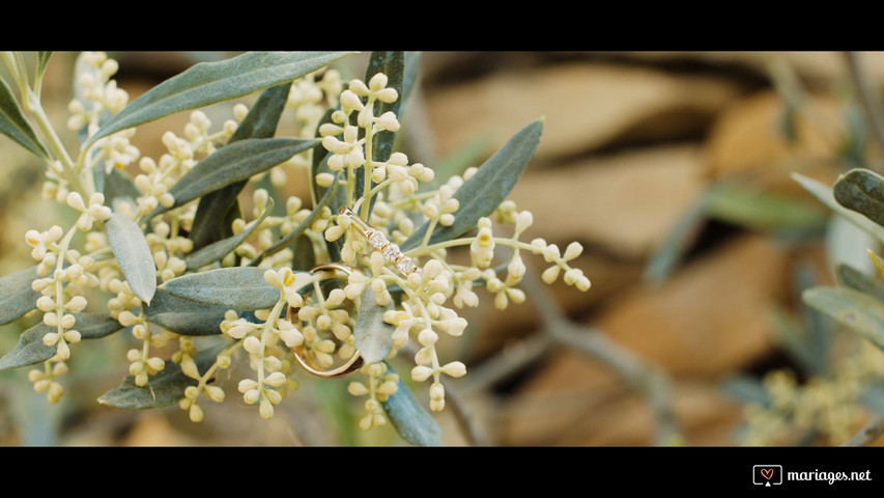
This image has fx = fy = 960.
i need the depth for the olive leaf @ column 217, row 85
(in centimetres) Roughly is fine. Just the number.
17
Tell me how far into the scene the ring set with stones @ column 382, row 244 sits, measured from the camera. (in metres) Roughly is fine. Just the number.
0.16
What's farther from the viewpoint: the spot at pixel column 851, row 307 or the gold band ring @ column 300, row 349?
spot at pixel column 851, row 307
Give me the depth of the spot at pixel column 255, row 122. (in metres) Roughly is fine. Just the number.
0.18
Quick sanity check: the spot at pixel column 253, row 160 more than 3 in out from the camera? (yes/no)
Yes.
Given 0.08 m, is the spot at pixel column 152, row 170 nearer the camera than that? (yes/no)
No.
